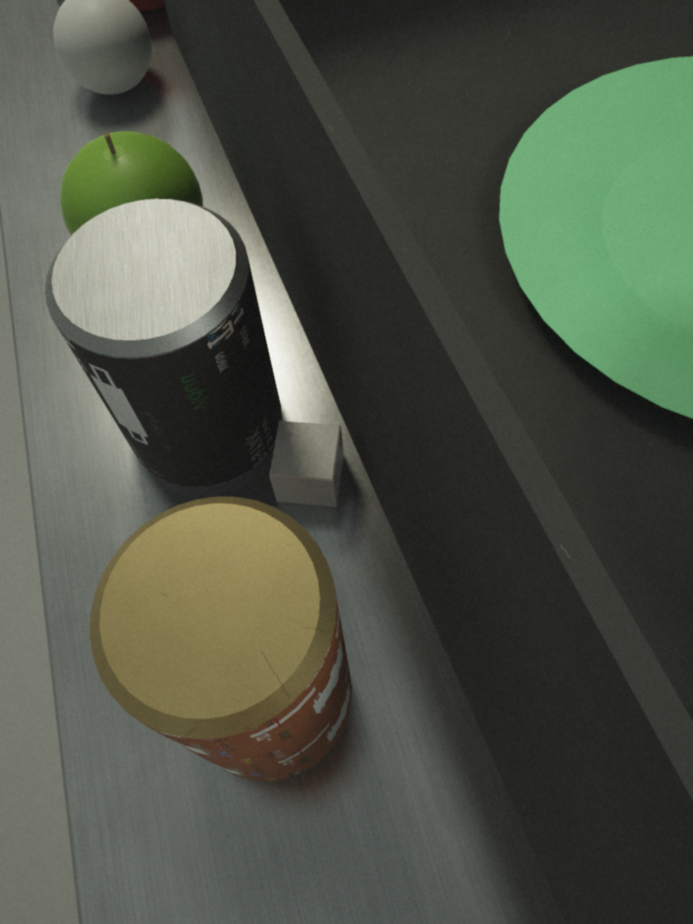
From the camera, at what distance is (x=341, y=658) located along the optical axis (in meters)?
0.230

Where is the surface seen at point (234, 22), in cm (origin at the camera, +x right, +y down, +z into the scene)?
(-4.2, -16.6, 28.5)

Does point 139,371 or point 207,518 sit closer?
point 207,518

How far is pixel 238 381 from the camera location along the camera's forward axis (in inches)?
11.56

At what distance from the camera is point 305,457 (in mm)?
325

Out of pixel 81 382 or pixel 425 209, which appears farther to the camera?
pixel 425 209

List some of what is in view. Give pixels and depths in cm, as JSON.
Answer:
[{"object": "bulb", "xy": [103, 43], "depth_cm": 44.1}, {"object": "can", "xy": [170, 337], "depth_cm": 25.6}]

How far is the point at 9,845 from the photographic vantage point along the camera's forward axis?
3.197 ft

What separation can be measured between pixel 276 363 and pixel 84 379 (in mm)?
98

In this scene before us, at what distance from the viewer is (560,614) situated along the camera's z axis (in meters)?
0.160

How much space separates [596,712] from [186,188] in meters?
0.316

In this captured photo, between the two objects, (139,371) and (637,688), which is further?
(139,371)

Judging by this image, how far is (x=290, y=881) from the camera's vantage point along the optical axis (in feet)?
0.901

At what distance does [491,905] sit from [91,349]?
9.47 inches

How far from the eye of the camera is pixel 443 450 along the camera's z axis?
0.677 feet

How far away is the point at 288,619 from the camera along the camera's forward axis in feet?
0.640

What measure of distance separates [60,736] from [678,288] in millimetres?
355

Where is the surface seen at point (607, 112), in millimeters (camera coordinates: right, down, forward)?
(151, -202, 436)
